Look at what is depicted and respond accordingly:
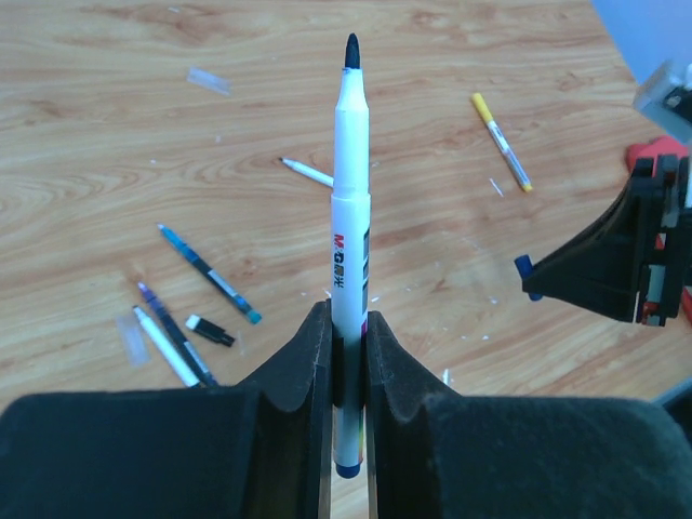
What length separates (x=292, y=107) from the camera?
451 mm

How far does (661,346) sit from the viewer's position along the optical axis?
1.677 ft

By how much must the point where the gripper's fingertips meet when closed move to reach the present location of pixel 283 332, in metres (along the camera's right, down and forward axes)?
(-0.060, 0.043, 0.224)

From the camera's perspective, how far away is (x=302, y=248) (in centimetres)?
40.4

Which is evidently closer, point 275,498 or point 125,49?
point 275,498

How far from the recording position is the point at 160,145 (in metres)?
0.39

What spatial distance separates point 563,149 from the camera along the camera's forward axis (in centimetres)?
57.0

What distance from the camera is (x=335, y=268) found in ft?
0.36

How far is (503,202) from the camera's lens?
503mm

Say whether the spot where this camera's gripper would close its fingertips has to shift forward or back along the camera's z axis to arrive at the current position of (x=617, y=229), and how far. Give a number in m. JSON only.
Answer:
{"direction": "forward", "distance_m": 0.121}

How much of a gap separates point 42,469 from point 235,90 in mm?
461

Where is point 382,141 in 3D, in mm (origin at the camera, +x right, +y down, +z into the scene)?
(33, -138, 475)

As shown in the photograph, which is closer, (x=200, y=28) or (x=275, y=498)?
(x=275, y=498)

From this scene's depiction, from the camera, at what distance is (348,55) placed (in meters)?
0.09

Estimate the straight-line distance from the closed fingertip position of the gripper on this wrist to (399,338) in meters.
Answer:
0.27

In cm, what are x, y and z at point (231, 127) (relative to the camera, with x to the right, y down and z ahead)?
(-12.1, -13.6, 42.1)

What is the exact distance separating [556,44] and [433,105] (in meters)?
0.29

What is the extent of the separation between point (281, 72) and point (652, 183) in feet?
1.21

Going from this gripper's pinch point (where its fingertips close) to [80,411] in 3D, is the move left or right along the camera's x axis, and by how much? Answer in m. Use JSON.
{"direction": "left", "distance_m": 0.021}

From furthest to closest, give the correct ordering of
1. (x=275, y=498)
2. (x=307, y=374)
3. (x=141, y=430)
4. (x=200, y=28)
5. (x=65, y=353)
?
(x=200, y=28), (x=65, y=353), (x=307, y=374), (x=275, y=498), (x=141, y=430)

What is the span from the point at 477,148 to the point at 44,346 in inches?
18.96

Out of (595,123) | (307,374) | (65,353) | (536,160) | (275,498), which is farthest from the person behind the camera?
(595,123)

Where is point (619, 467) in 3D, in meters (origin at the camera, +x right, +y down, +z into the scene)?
(0.019, 0.015, 0.030)

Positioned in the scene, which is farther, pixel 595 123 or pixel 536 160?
pixel 595 123

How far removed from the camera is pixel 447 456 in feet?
0.11

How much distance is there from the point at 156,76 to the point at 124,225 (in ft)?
0.53

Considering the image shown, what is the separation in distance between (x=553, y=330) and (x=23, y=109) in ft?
1.84
